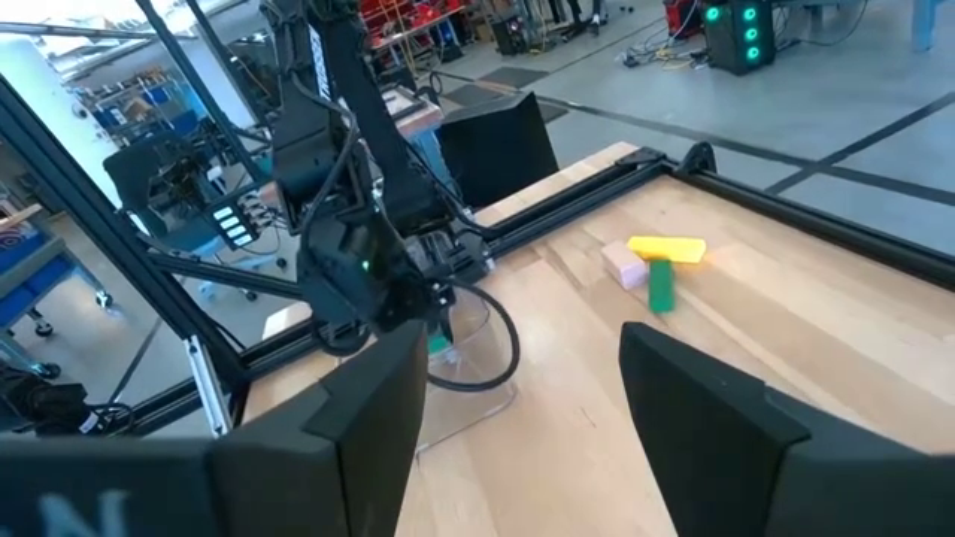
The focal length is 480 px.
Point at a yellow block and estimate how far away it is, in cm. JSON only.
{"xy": [678, 248], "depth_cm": 56.4}
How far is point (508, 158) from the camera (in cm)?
261.0
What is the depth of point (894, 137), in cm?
203.4
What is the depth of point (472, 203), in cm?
285.5
